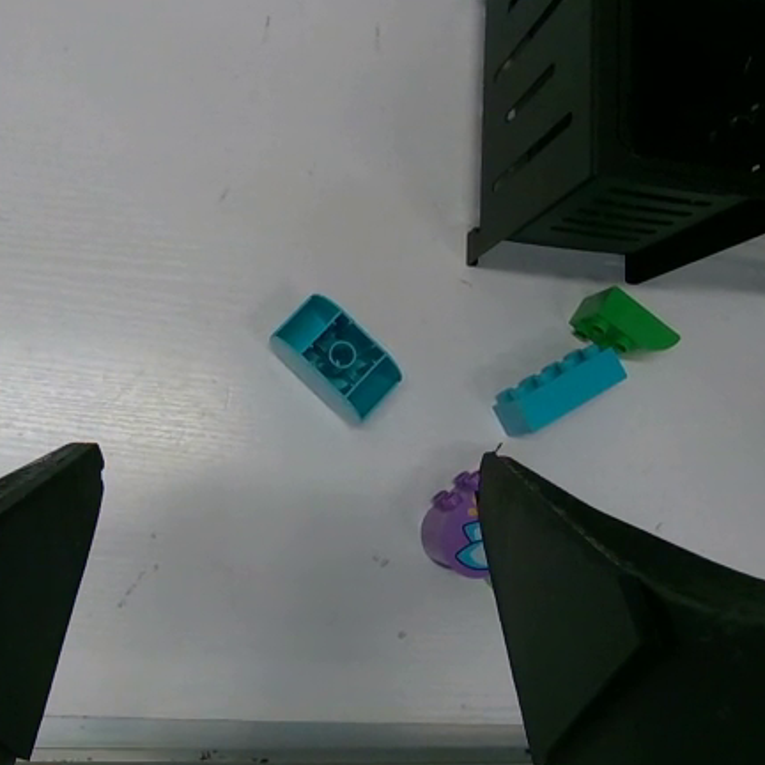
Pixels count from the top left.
[request] Which object is farther from the gripper's fingertips in 3D space, the black container near (650, 107) or the blue bar near (558, 390)?
[reply] black container
[request] Which of the teal brick near (337, 356) and the green wedge near (624, 321) is the closer one to the gripper's fingertips?
[reply] teal brick
